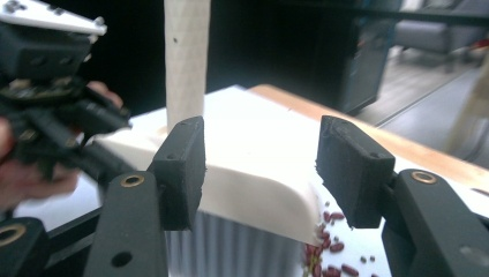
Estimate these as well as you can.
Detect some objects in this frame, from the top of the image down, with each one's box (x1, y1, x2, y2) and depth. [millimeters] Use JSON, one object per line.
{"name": "gray chair", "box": [393, 0, 489, 72], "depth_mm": 2706}
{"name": "red bean", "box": [330, 212, 345, 219], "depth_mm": 308}
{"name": "red bean", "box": [330, 242, 345, 253], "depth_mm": 272}

